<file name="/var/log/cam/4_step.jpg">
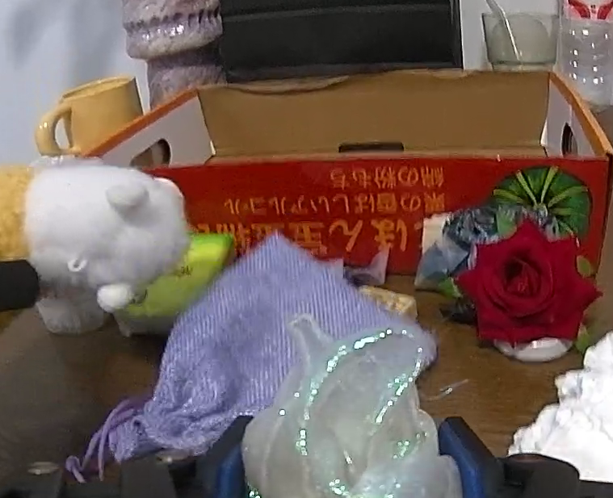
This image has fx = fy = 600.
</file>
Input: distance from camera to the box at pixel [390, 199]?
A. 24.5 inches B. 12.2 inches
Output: B
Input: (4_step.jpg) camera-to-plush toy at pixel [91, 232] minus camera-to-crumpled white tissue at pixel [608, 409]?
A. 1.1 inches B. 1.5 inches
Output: B
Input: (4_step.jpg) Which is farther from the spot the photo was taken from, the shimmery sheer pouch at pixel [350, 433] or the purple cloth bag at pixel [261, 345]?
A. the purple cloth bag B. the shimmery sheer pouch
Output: A
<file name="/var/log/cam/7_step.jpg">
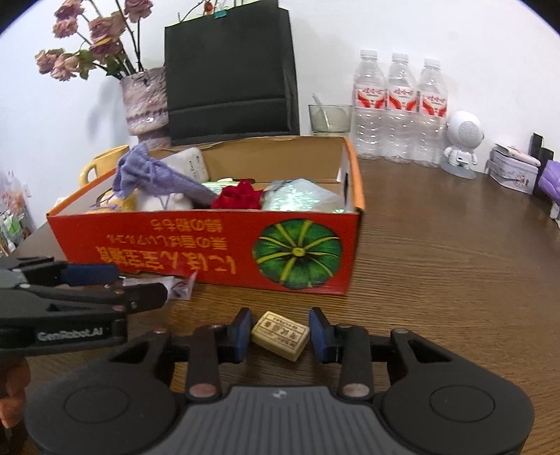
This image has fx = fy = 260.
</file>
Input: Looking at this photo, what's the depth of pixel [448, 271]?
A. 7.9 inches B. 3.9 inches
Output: A
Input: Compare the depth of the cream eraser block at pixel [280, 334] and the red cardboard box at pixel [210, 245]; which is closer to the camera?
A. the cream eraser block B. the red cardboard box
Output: A
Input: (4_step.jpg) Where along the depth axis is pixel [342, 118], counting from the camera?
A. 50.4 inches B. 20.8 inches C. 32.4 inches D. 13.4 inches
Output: B
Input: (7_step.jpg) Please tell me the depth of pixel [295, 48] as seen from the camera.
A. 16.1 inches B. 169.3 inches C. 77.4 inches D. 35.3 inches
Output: A
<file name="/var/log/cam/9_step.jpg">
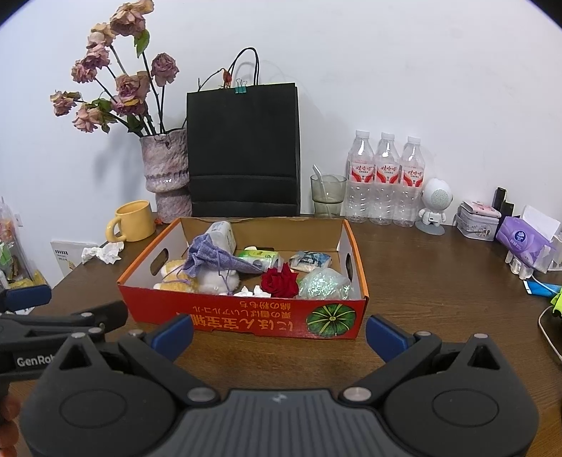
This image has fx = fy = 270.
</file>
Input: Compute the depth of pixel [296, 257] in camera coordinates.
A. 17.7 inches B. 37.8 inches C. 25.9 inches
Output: A
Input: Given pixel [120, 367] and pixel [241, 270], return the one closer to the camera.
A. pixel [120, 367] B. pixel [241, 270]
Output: A
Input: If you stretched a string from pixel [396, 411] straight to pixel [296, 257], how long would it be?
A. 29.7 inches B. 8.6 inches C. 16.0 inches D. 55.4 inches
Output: C
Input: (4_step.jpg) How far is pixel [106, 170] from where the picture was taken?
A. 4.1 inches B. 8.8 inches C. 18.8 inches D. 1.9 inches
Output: B
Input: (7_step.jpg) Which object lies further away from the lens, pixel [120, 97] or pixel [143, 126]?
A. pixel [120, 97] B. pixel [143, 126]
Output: A
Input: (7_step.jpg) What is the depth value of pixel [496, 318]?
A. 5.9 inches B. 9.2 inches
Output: A
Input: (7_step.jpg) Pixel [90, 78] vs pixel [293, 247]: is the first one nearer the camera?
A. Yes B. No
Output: B
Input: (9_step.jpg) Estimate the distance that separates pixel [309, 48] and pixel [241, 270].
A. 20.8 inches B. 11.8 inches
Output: A
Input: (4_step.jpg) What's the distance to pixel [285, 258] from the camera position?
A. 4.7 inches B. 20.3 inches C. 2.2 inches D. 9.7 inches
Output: D
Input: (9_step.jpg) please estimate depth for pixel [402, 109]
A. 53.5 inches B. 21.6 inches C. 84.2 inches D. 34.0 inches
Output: B
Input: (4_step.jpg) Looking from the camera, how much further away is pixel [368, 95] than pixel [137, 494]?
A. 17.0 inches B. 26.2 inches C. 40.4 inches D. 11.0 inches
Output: A
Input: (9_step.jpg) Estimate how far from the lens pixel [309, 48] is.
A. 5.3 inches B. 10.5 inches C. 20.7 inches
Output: C
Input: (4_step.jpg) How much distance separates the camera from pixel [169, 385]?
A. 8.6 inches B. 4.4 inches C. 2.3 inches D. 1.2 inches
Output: A
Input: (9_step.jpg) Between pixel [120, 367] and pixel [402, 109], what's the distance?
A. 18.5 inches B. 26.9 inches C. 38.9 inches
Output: B
